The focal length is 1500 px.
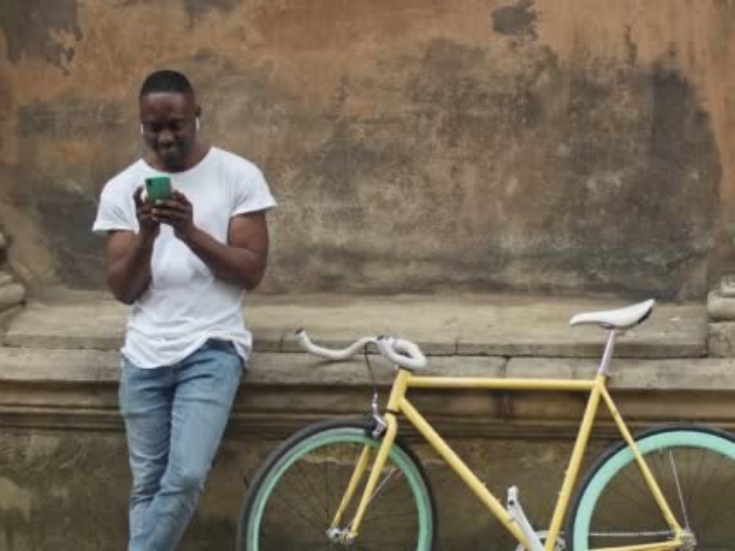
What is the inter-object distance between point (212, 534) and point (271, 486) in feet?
2.25

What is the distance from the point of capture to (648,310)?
4.72 meters

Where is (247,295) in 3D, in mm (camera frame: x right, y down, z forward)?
(-458, 75, 5704)

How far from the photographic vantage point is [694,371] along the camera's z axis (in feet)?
16.4

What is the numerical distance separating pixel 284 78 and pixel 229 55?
22 cm

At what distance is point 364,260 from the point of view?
5647 mm

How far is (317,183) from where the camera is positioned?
18.5ft

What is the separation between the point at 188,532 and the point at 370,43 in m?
1.90

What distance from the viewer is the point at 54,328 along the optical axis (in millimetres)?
5530

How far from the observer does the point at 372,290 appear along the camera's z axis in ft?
18.5

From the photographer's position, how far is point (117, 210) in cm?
471

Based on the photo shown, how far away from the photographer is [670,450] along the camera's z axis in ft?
15.7

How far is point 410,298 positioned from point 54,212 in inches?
55.6

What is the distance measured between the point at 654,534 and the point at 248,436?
1.46 meters

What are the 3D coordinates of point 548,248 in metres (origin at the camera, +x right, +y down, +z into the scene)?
(0.67, -0.10, 5.53)

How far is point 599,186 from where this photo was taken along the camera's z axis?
5461mm

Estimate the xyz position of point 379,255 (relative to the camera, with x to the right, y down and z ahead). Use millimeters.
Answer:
(45, -74, 5633)

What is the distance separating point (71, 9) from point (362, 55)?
3.69 feet
